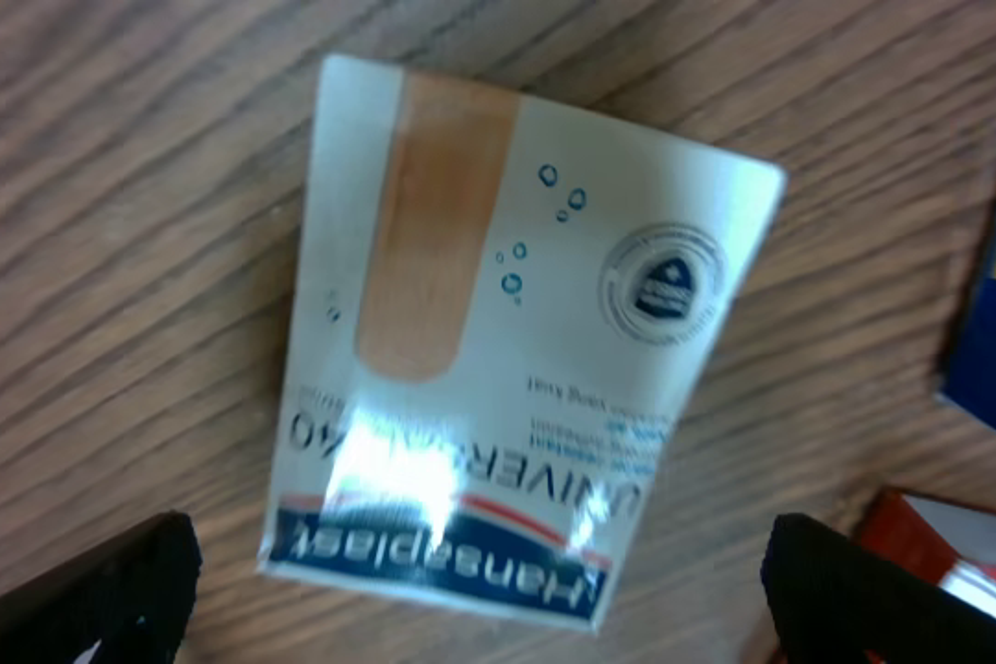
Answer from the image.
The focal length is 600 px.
- How far is the white Hansaplast box at column 533, row 233 from where the fingertips are?
- 5.3 cm
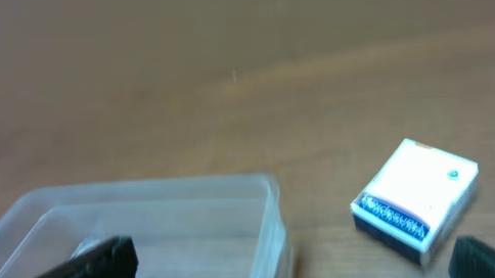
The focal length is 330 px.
- How far is the white Hansaplast box at column 410, row 202 from where the fingertips are?
- 24.9 cm
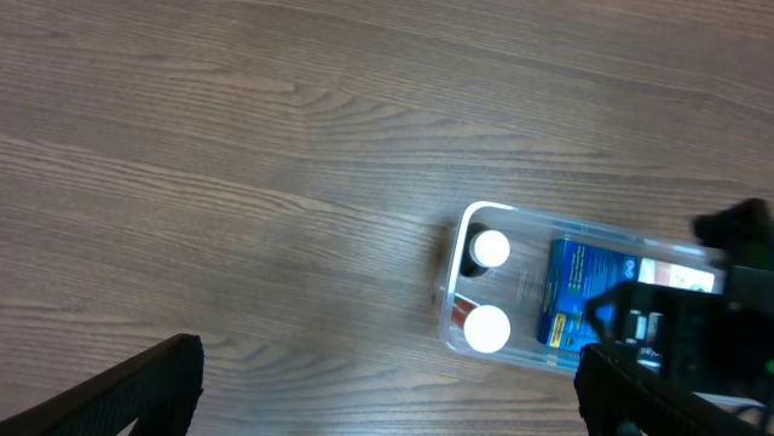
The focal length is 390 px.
- How far is the blue box at column 589, row 268 from where the fingertips are?
- 37.8 cm
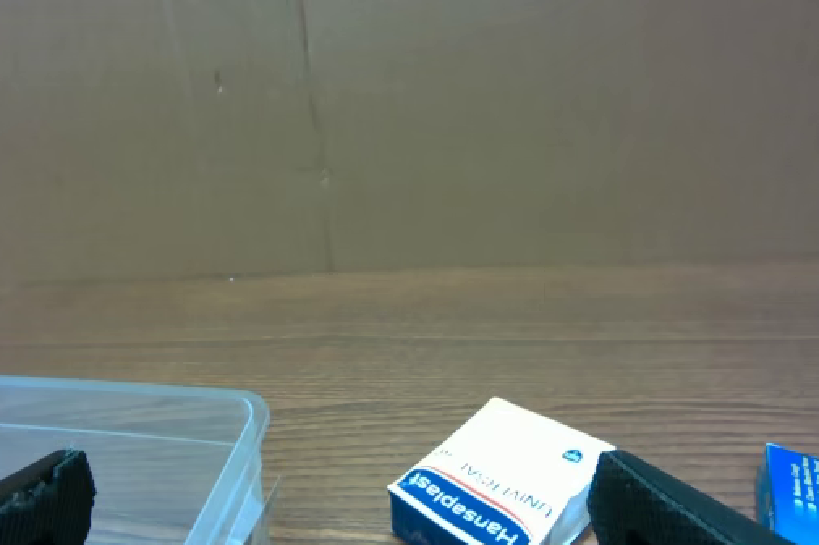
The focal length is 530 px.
- How far is the white Hansaplast box at column 491, row 516 from where the fingertips are?
- 20.1 cm
